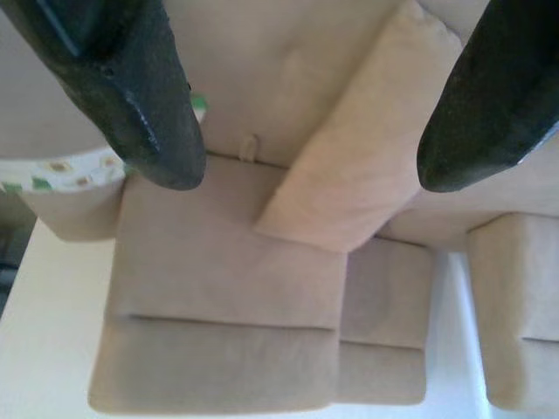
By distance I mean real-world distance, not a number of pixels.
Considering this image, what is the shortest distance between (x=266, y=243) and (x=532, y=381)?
0.704 metres

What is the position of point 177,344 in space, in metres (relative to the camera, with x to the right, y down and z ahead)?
(-0.233, 0.323, 0.817)

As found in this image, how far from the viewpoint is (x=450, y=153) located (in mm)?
86

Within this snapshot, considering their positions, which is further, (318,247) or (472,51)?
(318,247)

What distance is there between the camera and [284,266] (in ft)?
2.918

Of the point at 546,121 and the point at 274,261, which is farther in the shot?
the point at 274,261

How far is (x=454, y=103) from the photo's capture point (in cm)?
8.2

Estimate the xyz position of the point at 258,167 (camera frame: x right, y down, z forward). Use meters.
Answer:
(-0.049, -0.099, 0.900)

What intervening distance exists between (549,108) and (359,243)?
32.71 inches

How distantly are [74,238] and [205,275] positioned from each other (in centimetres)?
40.7

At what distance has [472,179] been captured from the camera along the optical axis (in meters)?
0.087

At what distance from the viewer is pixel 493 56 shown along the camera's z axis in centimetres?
6.7

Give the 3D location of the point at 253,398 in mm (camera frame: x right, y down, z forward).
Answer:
(-57, 455, 827)

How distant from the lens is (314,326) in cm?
89.4

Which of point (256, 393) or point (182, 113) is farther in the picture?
point (256, 393)

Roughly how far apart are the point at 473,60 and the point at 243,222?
0.816m

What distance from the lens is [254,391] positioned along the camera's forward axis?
82.7cm

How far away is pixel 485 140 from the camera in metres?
0.073

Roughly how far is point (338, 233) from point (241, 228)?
0.779ft

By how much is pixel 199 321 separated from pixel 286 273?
23.7cm

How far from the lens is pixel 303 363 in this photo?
0.862 metres
